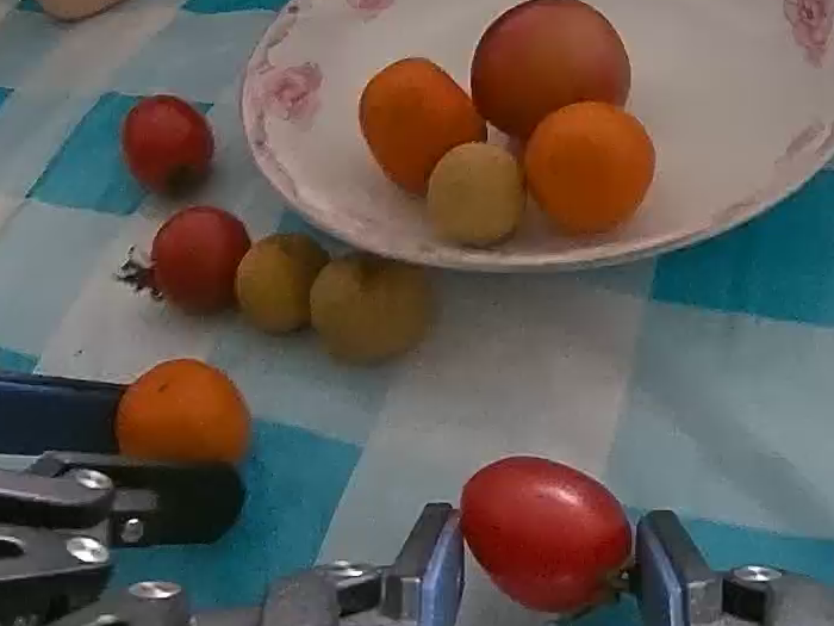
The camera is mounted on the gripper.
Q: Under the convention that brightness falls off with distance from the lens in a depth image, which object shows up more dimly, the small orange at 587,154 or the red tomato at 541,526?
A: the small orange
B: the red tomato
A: A
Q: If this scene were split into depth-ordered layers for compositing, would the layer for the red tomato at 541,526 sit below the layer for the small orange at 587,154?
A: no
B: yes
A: A
